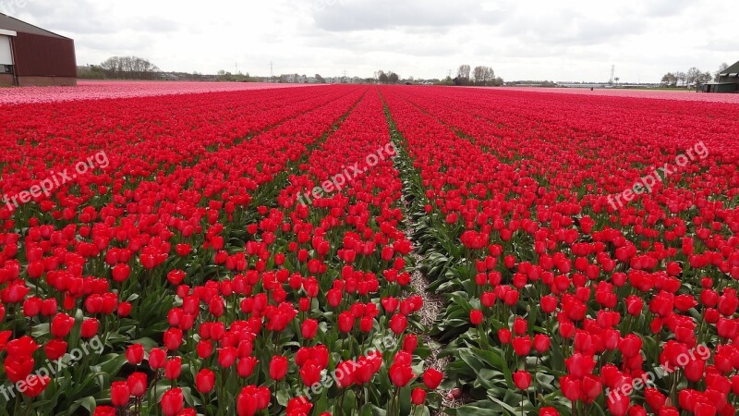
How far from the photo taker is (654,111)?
78.9 ft

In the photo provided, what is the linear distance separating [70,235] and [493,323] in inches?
127

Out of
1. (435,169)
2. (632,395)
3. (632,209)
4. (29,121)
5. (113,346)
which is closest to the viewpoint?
(632,395)

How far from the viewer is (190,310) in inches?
107

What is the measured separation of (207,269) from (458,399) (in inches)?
101

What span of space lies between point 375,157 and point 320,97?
2407cm

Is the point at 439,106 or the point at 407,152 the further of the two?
the point at 439,106

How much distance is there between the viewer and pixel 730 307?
106 inches

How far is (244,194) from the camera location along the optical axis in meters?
5.59

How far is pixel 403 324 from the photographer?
2.62 meters

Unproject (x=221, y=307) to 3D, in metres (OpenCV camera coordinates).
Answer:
(-0.84, 0.56, 2.84)

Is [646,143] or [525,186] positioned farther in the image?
[646,143]

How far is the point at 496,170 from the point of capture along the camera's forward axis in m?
8.98

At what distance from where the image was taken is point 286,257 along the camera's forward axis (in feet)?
14.9

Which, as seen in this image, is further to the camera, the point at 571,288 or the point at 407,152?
the point at 407,152

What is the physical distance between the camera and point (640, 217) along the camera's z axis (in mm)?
4918

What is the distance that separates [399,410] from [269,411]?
27.0 inches

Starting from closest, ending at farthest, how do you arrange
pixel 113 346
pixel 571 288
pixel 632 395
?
pixel 632 395, pixel 113 346, pixel 571 288

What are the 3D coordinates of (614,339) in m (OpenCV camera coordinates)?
(1.12, 0.60, 2.31)

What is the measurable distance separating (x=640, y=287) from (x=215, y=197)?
15.3 feet

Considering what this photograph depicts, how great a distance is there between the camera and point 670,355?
2.26 m

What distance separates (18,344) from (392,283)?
2608 millimetres

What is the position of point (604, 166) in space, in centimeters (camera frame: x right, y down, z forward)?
(401, -70, 858)
